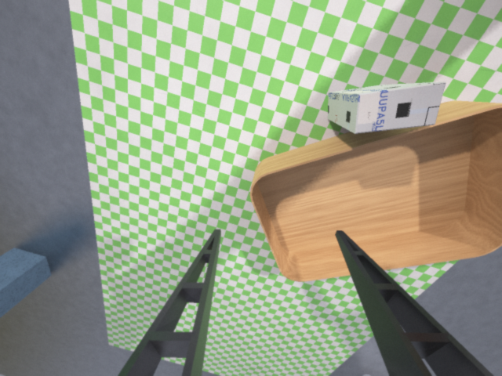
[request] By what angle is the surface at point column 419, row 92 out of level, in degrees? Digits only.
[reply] 0
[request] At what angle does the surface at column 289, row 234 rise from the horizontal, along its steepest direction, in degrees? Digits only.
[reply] 0
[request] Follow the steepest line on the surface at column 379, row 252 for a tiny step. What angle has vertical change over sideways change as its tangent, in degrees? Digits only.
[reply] 90
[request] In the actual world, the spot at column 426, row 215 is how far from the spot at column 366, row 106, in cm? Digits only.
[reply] 21.2
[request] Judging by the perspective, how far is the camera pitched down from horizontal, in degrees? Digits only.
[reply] 63
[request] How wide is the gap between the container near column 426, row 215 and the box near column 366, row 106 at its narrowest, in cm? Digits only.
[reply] 1.1
